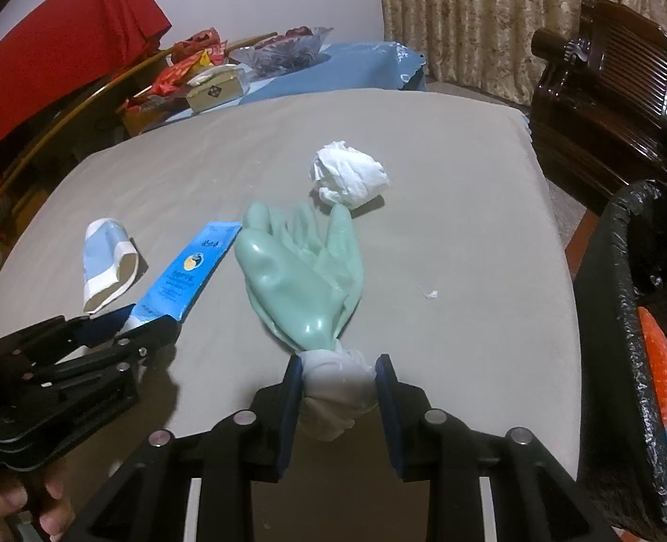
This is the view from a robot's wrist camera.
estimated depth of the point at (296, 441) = 123 mm.
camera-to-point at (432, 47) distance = 1594 mm.
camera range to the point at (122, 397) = 90 mm.
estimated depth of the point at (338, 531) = 92 mm.
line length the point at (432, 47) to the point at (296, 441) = 2410 mm.
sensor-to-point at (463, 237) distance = 178 mm.
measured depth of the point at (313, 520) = 97 mm.
